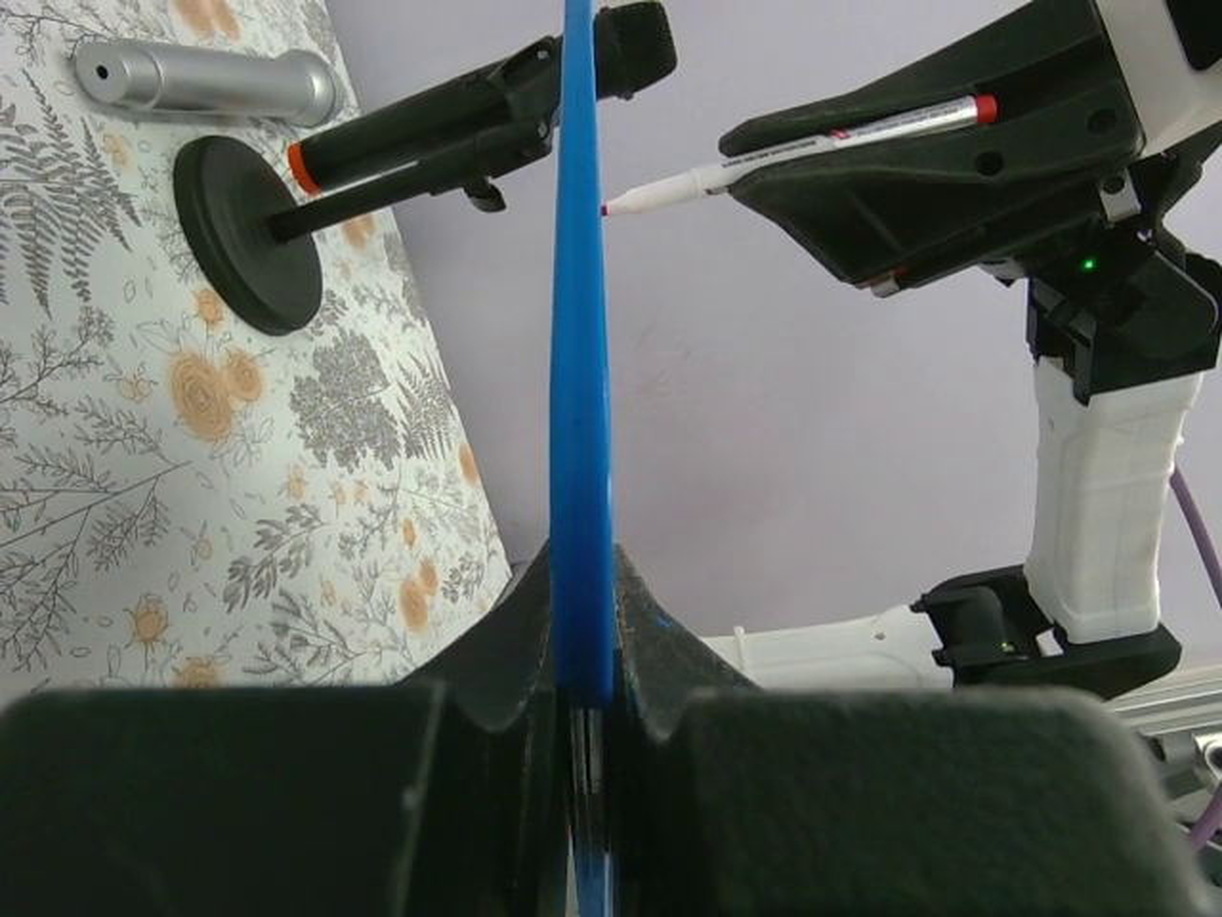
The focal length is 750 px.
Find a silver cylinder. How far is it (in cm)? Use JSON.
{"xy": [291, 86], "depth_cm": 47.2}
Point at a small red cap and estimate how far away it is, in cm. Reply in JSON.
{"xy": [986, 104], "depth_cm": 23.6}
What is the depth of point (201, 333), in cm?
37.7
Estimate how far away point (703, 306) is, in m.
0.741
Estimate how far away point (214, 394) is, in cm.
37.5
